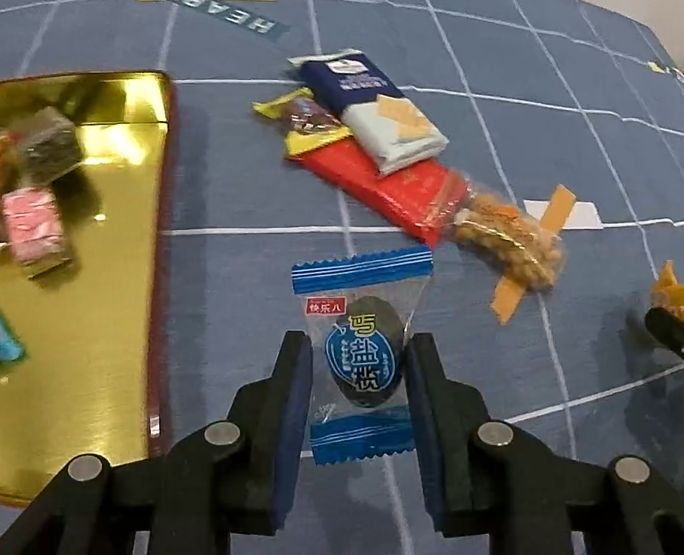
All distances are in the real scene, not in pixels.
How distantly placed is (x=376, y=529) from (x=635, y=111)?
0.474 m

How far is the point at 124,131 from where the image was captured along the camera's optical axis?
273 mm

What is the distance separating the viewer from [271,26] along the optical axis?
344 mm

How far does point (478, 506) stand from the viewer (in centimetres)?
6.8

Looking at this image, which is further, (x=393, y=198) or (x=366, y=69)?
(x=366, y=69)

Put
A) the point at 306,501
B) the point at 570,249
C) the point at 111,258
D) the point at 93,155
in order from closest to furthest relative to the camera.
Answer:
the point at 306,501
the point at 111,258
the point at 93,155
the point at 570,249

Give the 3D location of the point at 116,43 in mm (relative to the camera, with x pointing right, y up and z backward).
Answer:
(-186, 184, -307)

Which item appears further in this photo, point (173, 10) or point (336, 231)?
point (173, 10)

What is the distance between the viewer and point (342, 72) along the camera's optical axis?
303mm

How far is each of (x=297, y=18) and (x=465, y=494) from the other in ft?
1.285

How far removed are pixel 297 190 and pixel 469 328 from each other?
0.134 m

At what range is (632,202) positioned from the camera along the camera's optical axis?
0.340m

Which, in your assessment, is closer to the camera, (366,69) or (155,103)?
(155,103)

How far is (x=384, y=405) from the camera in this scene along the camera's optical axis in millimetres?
129

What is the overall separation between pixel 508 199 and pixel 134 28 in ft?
1.091

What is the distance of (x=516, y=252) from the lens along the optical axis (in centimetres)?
27.3

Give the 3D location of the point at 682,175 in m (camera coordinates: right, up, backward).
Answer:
(0.358, 0.099, -0.380)

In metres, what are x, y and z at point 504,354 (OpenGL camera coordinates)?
(0.096, -0.047, -0.261)

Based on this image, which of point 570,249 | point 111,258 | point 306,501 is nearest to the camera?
point 306,501

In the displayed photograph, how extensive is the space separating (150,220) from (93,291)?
0.178 ft

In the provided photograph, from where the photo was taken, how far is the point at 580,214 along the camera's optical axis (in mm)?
321

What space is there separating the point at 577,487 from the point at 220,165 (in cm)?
26.5

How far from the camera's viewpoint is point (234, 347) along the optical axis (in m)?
0.236
